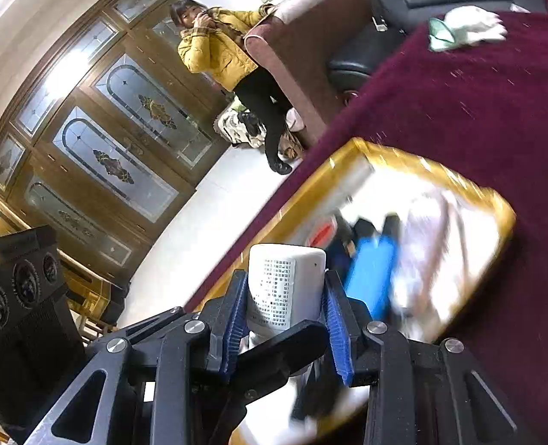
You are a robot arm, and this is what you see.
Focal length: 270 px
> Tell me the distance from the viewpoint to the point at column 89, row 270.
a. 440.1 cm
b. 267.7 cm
b
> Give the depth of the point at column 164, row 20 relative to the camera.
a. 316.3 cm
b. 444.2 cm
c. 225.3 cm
c
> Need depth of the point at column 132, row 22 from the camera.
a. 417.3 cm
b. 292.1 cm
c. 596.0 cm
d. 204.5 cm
d
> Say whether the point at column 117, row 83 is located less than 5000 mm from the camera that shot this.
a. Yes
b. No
a
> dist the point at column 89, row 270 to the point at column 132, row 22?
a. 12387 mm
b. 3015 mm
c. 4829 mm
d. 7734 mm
b
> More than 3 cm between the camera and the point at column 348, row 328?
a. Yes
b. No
a
